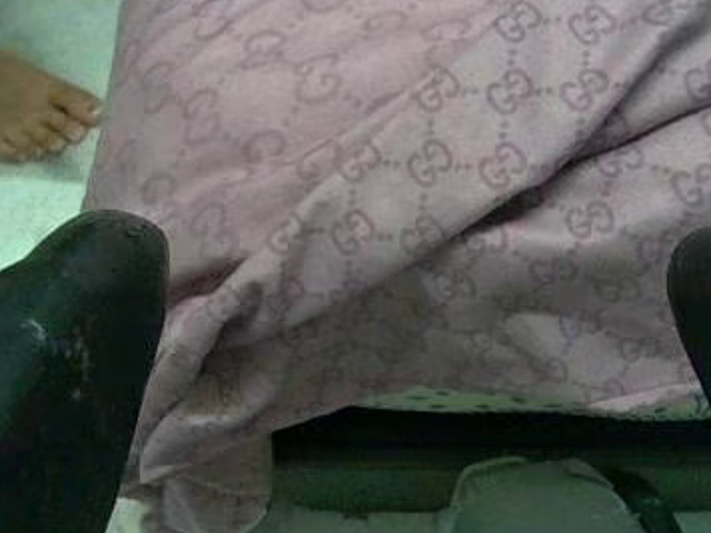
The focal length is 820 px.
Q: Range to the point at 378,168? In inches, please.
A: roughly 6.7 inches
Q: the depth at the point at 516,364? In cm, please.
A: roughly 18.4 centimetres
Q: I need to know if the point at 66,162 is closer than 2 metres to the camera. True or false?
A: true
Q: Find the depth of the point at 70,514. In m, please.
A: roughly 0.074 metres
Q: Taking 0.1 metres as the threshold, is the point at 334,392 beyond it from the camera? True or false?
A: true
